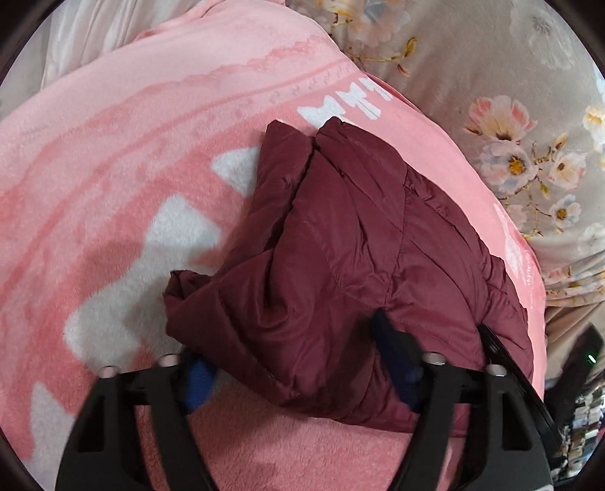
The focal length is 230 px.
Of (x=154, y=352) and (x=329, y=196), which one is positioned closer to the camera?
(x=154, y=352)

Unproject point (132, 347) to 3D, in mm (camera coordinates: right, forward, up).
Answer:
(-74, 74, -41)

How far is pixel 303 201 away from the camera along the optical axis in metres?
0.119

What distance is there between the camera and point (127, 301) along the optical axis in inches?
3.20

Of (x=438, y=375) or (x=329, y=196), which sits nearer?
(x=438, y=375)

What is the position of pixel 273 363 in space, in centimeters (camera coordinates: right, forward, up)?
(-1.1, 7.7, -4.0)

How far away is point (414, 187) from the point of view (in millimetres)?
191

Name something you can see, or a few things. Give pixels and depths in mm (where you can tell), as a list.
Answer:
- maroon jacket [340,257]: 117 mm
- pink blanket [94,170]

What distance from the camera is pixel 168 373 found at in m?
0.061

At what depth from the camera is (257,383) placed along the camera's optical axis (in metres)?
0.078

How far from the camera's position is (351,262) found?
12.0 centimetres

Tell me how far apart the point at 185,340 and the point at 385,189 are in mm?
154

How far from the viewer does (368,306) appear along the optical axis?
11.7cm

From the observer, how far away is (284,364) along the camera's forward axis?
78 millimetres

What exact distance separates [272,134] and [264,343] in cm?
15.2

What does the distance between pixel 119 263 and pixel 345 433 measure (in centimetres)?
14.8

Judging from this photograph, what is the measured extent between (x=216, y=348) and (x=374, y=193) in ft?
0.435

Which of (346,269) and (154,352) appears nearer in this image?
(154,352)
